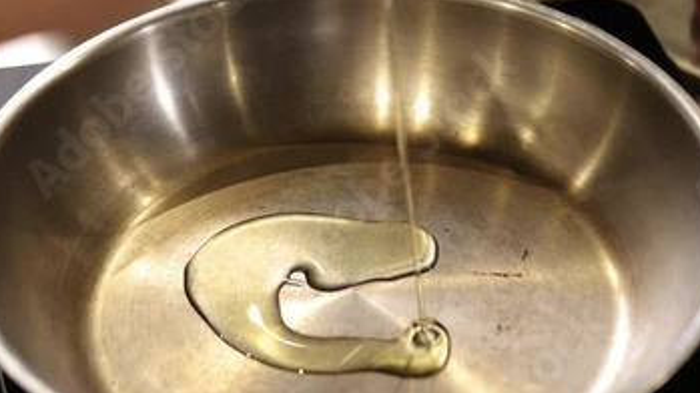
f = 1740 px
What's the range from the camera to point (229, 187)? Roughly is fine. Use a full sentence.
The distance from the camera to point (229, 187) is 26 in.
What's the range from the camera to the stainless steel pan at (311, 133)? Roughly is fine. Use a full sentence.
The distance from the camera to the stainless steel pan at (311, 133) is 27 in.
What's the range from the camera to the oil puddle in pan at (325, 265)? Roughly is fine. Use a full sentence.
The distance from the camera to the oil puddle in pan at (325, 265) is 25 in.
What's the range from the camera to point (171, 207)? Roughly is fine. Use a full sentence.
The distance from the camera to point (171, 207) is 26 in.
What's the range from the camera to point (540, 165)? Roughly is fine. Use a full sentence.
The distance from the camera to point (540, 165) is 27 in.
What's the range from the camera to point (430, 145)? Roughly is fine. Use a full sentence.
The distance from the camera to point (430, 145) is 27 in.
